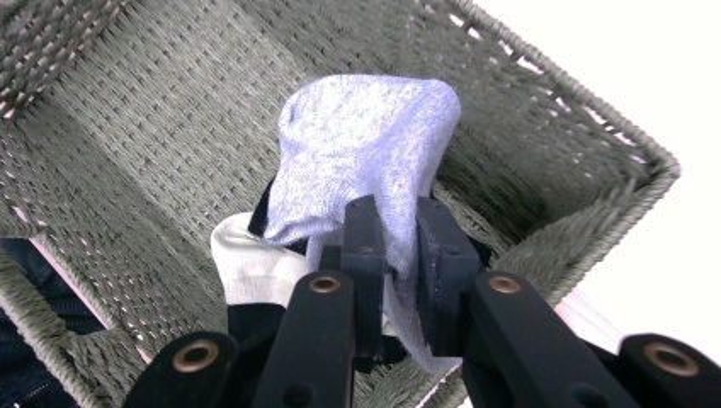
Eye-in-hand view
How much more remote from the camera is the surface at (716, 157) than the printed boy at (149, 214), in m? No printed boy visible.
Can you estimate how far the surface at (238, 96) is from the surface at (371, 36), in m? About 0.116 m.
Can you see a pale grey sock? Yes.
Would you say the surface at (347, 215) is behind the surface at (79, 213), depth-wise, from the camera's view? No.
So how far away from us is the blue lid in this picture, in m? Not in frame.
